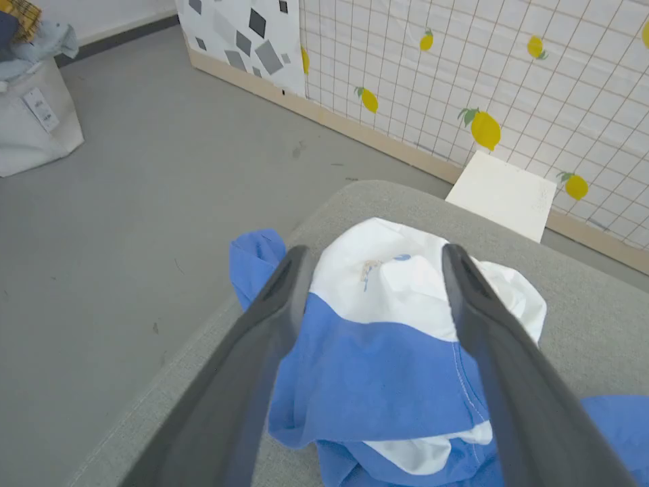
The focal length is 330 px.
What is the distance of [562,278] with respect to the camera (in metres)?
0.34

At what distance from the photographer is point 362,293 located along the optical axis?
0.866 ft

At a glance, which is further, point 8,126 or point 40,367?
point 8,126

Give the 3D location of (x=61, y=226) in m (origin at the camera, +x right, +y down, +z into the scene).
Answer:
(-0.638, -0.043, 0.860)

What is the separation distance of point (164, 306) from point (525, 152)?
0.89m

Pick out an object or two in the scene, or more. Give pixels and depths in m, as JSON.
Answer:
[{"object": "gridded wall panel", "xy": [606, 82], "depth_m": 0.558}, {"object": "pale bag", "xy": [6, 128], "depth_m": 0.859}, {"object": "white box", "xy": [502, 193], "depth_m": 0.727}, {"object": "grey floor", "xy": [133, 170], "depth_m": 0.976}]

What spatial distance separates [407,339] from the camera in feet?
0.71

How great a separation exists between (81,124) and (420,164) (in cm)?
107.0

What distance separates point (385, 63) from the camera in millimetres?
812

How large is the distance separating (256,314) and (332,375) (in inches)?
5.73

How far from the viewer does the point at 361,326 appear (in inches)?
9.42

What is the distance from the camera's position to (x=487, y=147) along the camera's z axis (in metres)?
0.80

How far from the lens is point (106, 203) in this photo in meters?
0.90

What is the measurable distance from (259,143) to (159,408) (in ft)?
2.91

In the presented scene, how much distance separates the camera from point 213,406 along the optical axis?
6.5 cm

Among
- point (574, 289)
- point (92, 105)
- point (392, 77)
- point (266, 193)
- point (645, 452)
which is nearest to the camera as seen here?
point (645, 452)

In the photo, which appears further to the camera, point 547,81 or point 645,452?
point 547,81

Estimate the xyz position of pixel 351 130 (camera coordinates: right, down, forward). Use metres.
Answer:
(0.087, -0.356, 1.027)
